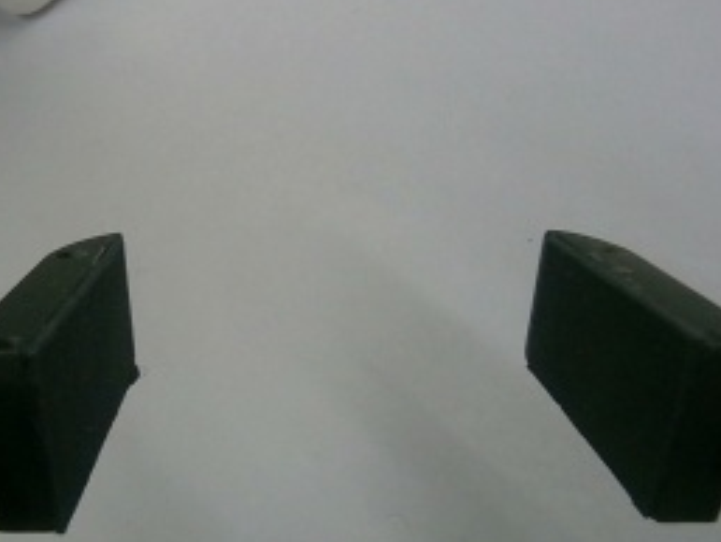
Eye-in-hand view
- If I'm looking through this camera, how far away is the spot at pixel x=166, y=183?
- 23.4 cm
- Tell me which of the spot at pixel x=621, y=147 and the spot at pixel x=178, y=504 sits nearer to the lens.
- the spot at pixel x=178, y=504
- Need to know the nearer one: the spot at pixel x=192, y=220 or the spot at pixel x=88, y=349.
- the spot at pixel x=88, y=349
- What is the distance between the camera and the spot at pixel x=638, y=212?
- 18.5 cm
